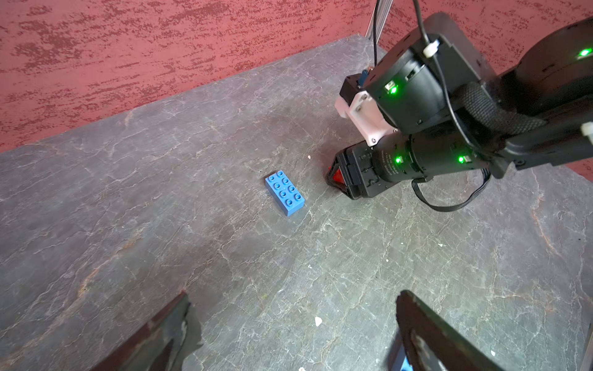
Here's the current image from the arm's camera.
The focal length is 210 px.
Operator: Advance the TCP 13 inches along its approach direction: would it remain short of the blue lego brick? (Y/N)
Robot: N.
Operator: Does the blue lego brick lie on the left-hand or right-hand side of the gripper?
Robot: Left.
